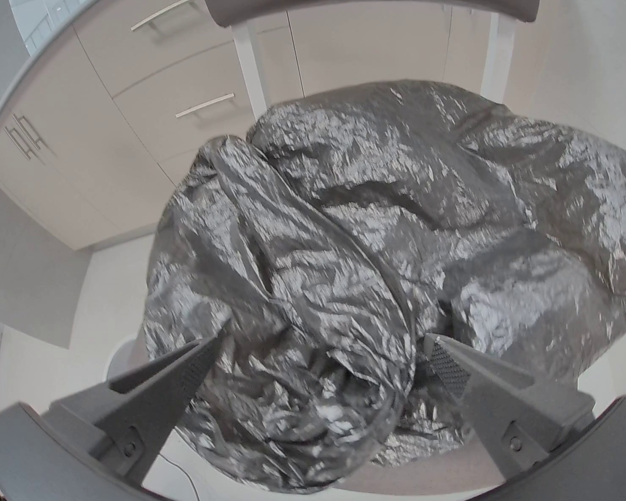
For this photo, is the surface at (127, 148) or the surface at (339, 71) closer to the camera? The surface at (339, 71).
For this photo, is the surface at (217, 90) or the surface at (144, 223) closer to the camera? The surface at (217, 90).
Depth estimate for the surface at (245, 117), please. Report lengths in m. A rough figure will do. Approx. 0.45 meters.
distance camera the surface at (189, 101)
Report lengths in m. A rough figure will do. Approx. 0.39 meters.
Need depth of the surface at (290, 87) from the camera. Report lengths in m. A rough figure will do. Approx. 0.40 meters.
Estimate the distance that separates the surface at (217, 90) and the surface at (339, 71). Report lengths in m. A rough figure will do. Approx. 0.27 meters.
